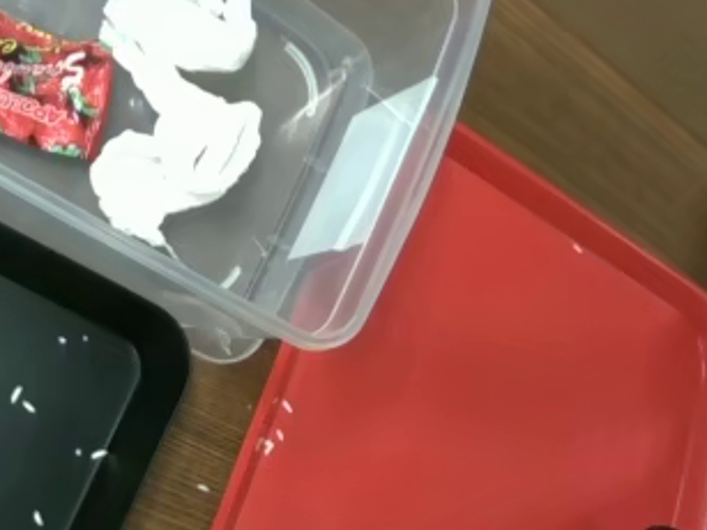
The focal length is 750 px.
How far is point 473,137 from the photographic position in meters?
0.42

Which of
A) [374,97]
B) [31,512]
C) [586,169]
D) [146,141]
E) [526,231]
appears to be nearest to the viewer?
[31,512]

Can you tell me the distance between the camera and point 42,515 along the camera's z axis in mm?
287

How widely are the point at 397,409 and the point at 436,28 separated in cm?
18.1

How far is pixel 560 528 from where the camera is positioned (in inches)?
16.49

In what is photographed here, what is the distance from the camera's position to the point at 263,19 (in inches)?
14.84

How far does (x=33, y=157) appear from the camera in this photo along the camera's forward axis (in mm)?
306

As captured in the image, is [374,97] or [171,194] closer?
[171,194]

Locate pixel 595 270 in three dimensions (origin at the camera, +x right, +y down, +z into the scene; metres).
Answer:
(0.144, 0.004, 0.467)

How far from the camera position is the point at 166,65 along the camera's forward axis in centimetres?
33.0

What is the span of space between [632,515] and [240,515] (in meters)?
0.24

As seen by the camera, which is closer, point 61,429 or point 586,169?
point 61,429

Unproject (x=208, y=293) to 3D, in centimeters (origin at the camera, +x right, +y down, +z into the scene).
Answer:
(-4.6, 0.9, 23.5)

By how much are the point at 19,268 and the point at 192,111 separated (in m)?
0.10

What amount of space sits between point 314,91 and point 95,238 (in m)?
0.19

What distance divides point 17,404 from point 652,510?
366 millimetres

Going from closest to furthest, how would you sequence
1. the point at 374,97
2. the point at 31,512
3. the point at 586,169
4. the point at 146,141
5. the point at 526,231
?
1. the point at 31,512
2. the point at 146,141
3. the point at 374,97
4. the point at 526,231
5. the point at 586,169

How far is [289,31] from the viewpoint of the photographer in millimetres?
383

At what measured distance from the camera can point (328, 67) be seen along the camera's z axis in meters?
0.39

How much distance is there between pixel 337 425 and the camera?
0.36 meters

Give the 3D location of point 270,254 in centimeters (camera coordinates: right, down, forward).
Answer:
(-4.0, -0.5, 35.5)

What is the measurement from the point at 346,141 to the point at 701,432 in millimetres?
300

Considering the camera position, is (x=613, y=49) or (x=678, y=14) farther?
(x=613, y=49)
